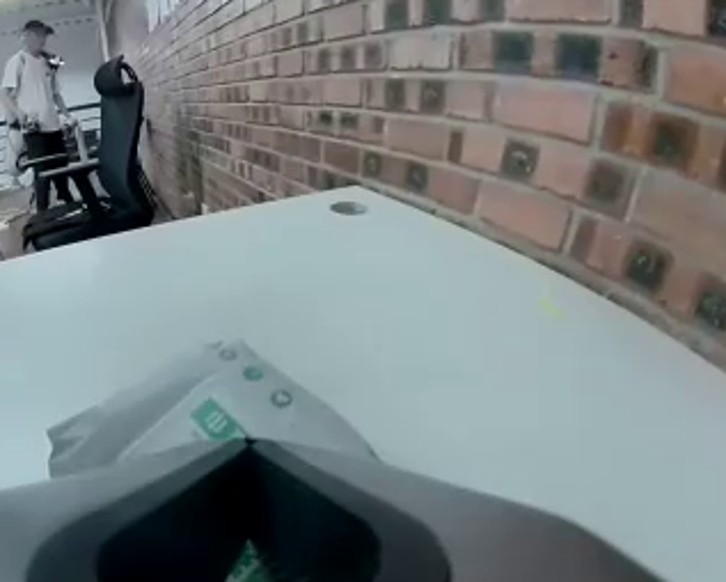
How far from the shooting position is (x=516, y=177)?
395 millimetres

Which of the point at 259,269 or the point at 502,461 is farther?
the point at 259,269

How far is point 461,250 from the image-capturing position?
0.414 metres

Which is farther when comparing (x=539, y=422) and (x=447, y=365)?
(x=447, y=365)

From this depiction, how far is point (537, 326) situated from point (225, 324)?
0.260 meters

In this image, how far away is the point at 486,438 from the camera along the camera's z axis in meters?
0.204

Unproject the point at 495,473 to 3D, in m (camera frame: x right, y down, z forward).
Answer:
(0.077, 0.098, 0.185)

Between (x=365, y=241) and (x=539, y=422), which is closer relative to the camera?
(x=539, y=422)

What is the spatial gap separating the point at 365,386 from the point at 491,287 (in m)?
0.186

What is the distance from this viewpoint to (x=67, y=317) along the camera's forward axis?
225 millimetres

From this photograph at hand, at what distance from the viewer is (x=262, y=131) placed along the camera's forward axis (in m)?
0.819

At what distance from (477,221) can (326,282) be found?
0.770 ft

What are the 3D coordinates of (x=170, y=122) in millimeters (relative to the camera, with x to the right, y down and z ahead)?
(-1024, -961, 1598)

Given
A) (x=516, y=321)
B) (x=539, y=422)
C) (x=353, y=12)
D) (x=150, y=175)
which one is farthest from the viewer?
(x=150, y=175)

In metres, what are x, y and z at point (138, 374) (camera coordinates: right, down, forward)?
(-0.147, 0.060, 0.197)

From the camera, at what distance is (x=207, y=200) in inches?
53.80

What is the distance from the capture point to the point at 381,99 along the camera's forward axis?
50.4cm

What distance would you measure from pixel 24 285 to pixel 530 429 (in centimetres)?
46.3

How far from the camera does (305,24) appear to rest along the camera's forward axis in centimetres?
56.1

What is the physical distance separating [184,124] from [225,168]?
23.12 inches

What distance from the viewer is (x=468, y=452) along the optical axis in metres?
0.195

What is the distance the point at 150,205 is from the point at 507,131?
1429mm

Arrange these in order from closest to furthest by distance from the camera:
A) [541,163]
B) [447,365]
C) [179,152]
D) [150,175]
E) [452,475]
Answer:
1. [452,475]
2. [447,365]
3. [541,163]
4. [179,152]
5. [150,175]
